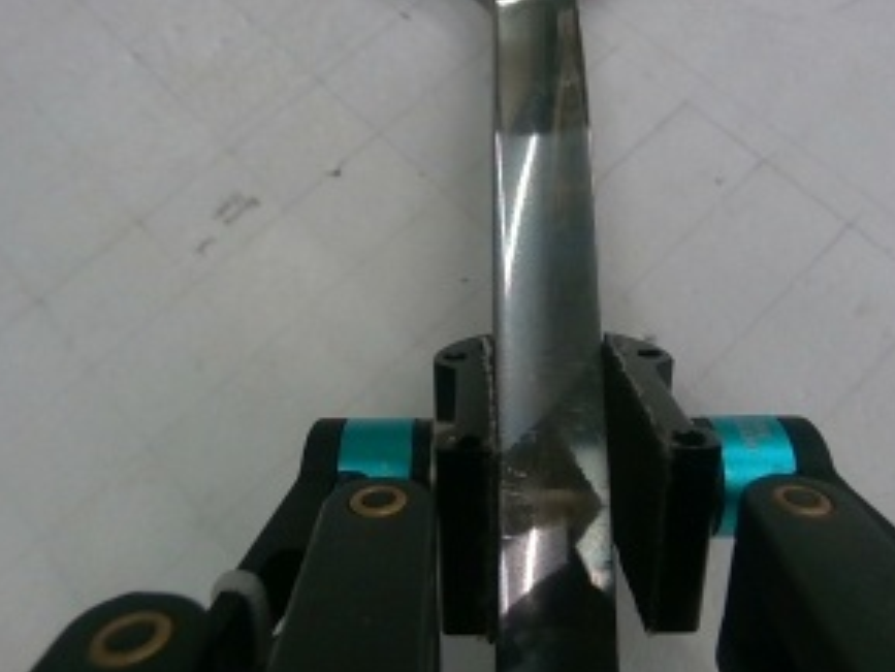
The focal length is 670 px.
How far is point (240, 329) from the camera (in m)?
0.122
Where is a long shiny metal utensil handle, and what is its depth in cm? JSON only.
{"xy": [555, 645], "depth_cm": 7.3}
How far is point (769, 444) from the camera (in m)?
0.076
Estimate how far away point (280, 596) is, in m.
0.068
